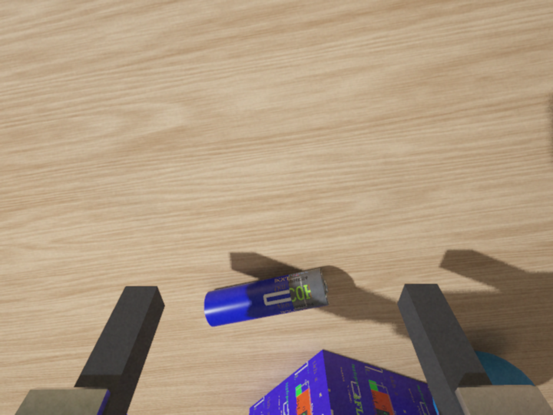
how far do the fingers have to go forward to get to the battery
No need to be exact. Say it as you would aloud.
Two centimetres
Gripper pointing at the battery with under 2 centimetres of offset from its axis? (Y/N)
N
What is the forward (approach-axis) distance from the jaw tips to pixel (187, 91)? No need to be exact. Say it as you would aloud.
Four centimetres
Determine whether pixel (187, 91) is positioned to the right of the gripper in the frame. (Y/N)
N
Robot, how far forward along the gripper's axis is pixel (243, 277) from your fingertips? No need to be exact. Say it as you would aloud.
Four centimetres
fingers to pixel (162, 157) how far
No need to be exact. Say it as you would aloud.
Eight centimetres
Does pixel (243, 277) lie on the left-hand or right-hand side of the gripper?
Left
